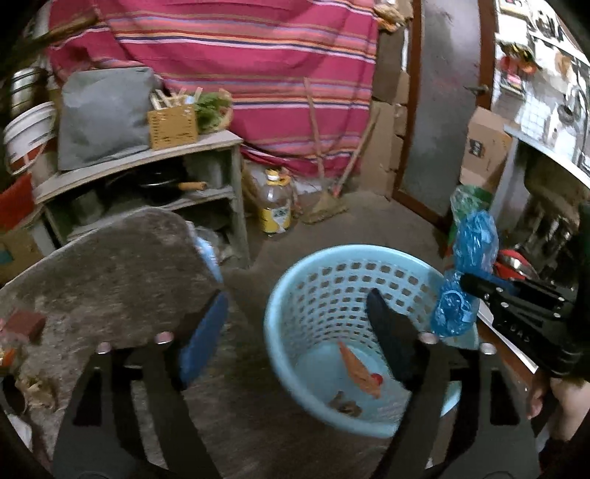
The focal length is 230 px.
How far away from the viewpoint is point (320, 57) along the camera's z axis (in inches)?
38.03

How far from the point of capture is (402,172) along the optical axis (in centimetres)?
142.2

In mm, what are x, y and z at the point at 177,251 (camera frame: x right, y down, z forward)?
(-167, 23, 293)

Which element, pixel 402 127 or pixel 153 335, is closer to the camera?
pixel 153 335

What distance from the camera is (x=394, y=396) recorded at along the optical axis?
0.950 ft

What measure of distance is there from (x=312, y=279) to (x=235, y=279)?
69.5cm

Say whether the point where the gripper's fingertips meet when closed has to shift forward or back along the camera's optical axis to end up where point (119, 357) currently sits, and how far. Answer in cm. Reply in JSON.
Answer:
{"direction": "back", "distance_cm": 7.4}

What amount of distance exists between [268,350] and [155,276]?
6.83 inches

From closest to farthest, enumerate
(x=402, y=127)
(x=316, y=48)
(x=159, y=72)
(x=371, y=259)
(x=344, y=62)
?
(x=371, y=259), (x=159, y=72), (x=316, y=48), (x=344, y=62), (x=402, y=127)

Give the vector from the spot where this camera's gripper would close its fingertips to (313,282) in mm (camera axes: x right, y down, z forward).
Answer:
(24, 28, 169)

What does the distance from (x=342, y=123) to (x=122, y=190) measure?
123.3cm

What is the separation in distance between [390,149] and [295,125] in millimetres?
731

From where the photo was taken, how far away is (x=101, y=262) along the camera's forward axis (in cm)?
25.6

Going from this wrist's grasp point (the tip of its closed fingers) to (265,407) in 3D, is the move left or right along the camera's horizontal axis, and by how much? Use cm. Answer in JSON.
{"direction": "left", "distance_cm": 2.3}

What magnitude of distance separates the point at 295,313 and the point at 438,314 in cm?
17.9

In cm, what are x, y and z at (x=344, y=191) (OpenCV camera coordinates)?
(34.9, -31.3, 156.1)

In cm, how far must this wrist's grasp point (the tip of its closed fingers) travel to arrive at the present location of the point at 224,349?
10.8

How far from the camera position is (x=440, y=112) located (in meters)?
1.026

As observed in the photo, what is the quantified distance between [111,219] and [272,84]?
0.943 metres

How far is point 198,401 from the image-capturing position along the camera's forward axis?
14.1 cm

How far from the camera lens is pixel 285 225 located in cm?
111.9

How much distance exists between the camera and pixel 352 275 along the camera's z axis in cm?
32.6

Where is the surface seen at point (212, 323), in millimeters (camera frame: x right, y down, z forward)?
(-36, 39, 91)

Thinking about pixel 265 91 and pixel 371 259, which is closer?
pixel 371 259

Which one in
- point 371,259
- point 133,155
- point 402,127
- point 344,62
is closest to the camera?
point 371,259

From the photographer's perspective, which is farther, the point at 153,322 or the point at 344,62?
the point at 344,62

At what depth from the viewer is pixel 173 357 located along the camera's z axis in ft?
0.208
